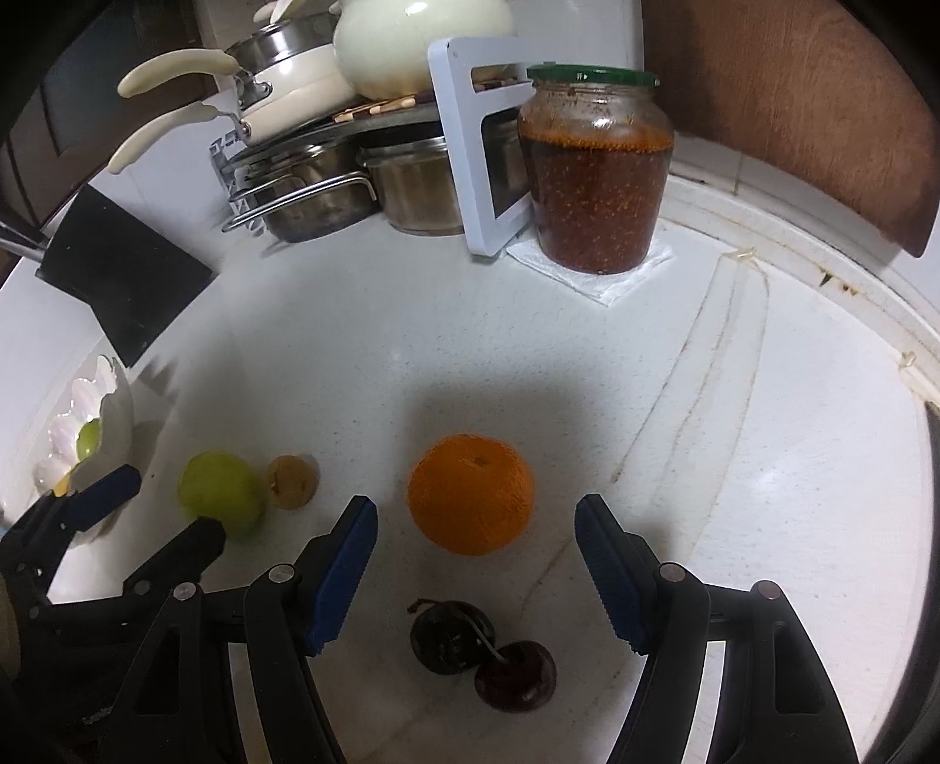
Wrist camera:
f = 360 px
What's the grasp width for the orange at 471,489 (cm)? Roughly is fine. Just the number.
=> 5
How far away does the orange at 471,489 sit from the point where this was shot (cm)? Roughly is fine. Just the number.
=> 12
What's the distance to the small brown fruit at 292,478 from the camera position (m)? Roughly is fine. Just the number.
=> 0.15
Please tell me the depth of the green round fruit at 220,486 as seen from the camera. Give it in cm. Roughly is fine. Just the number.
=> 14
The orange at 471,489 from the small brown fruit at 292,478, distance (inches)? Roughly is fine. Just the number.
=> 4
